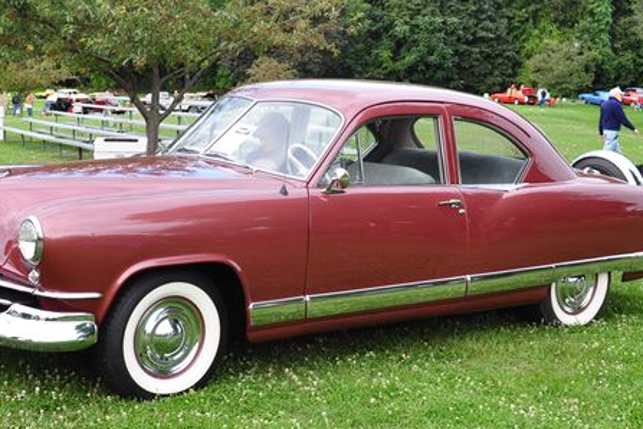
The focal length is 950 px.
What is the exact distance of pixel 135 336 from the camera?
4979 mm

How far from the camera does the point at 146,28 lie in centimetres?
1138

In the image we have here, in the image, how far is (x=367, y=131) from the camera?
19.8ft

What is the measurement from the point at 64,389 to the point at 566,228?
3.57m

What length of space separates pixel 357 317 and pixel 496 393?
3.12 ft

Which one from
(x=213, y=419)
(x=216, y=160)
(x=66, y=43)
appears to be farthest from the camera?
(x=66, y=43)

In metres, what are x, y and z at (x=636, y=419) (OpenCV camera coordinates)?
(1.69, 1.10, 5.13)

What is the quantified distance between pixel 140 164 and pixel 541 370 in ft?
9.24

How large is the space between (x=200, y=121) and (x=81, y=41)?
5760mm

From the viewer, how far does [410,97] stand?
20.6 feet

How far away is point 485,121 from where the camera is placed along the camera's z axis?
6.56 m

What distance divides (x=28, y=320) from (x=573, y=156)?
1996 centimetres

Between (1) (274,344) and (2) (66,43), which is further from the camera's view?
(2) (66,43)

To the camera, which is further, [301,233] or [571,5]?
[571,5]

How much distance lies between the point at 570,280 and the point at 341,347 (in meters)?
1.88

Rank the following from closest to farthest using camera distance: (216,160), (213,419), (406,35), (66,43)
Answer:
(213,419)
(216,160)
(66,43)
(406,35)

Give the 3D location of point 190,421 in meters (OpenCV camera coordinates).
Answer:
(-0.66, 1.04, 4.76)

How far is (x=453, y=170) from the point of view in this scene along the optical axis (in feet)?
20.5

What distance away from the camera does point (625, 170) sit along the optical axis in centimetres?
795

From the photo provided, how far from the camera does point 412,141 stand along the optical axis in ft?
21.1

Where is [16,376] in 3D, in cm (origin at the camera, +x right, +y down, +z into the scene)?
(-171, 91, 527)

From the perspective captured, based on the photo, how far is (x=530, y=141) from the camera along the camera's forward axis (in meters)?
6.76

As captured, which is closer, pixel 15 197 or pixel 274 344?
pixel 15 197
